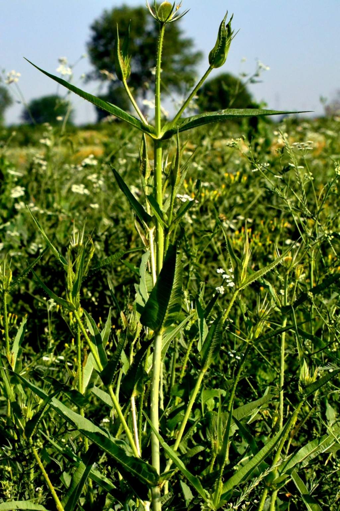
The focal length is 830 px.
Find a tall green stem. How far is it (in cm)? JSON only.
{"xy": [283, 353], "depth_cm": 145.3}
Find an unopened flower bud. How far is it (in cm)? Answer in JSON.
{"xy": [122, 57], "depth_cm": 126.5}
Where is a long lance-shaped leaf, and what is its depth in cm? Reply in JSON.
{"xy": [216, 118], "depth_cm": 122.3}
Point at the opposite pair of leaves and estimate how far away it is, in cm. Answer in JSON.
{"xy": [168, 126], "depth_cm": 128.3}
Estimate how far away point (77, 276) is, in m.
1.230
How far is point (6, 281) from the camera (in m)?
1.399
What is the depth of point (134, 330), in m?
1.340
